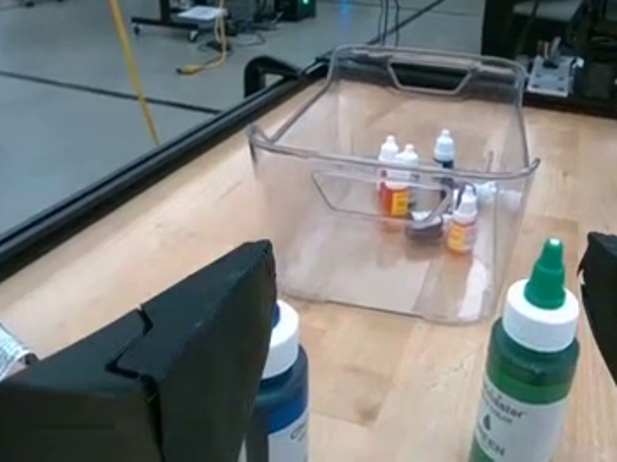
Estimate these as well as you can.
If the camera image were accidentally flipped horizontally twice, which side of the gripper would the blue-capped bottle at column 283, row 406 be on, left or right?
[A] right [B] left
Answer: B
For someone facing the camera, would it be right to tell them the blue-capped bottle at column 283, row 406 is on their left compared to the green bottle at column 533, row 345?
[A] no [B] yes
Answer: A
